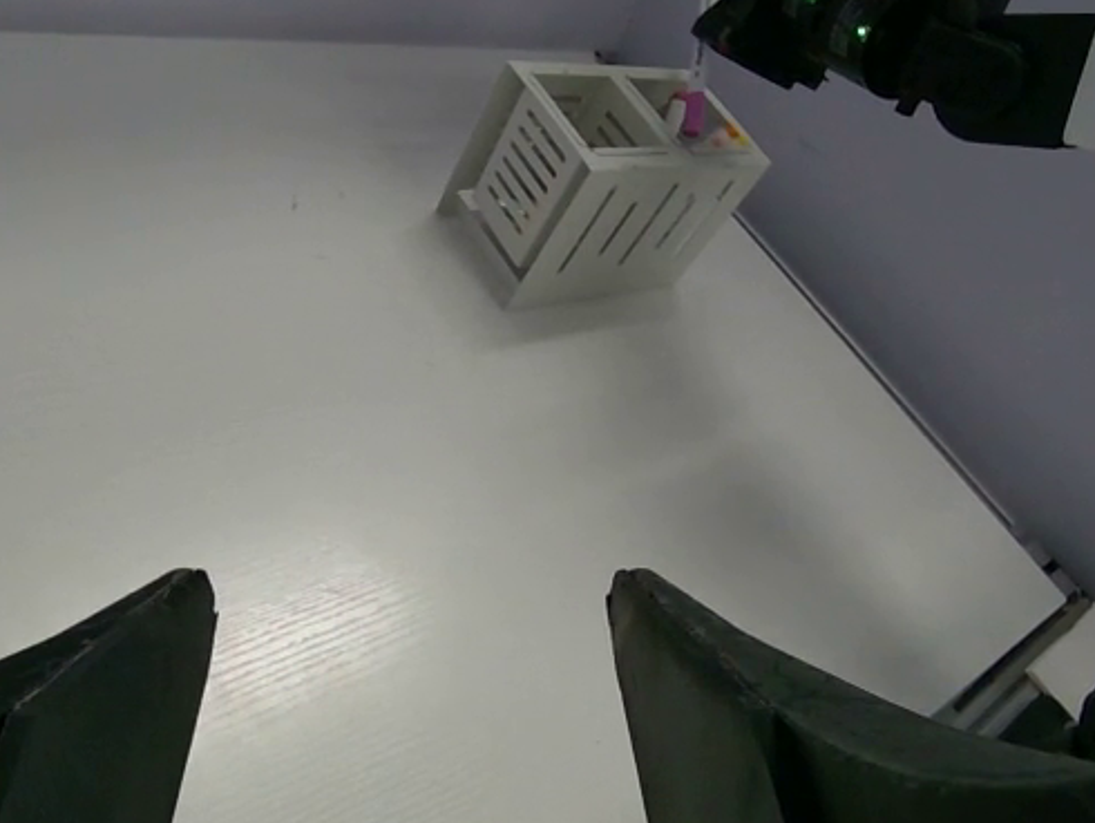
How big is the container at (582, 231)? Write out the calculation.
Physical span ≈ 21.6 cm
Edges: (495, 289), (679, 70)
Span in pixels = √((679 - 495)² + (289 - 70)²) = 286 px
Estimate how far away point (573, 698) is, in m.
0.467
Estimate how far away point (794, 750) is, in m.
0.076
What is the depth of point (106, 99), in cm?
59.3
